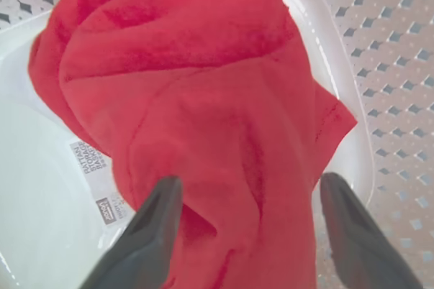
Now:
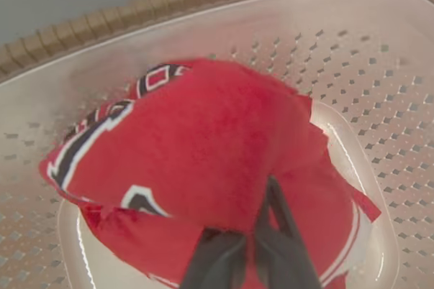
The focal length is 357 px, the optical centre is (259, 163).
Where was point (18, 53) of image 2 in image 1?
out of view
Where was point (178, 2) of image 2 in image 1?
out of view
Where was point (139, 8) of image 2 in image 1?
out of view
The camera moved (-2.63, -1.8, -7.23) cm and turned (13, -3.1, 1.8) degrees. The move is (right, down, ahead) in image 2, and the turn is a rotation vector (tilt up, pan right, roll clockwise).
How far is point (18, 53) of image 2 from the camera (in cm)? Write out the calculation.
Match in image 1: out of view, so can't triangulate
Depth by eye ~ 15.0 cm
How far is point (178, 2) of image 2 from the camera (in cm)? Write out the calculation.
Match in image 1: out of view, so can't triangulate
Depth by eye ~ 15.5 cm
